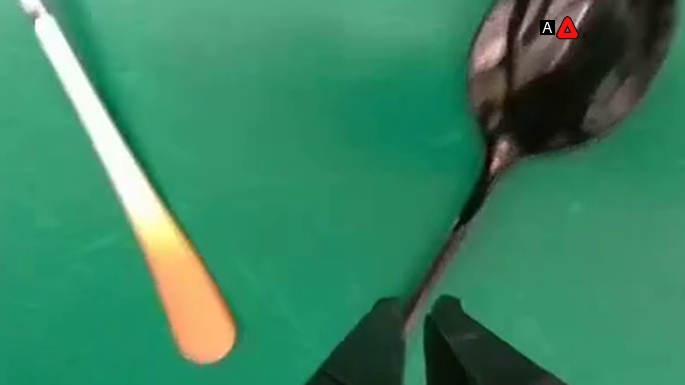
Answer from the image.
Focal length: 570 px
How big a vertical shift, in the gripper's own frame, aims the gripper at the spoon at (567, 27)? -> Up by 55 mm
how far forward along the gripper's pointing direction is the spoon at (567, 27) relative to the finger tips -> 47 mm
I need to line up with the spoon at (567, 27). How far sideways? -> Right by 36 mm
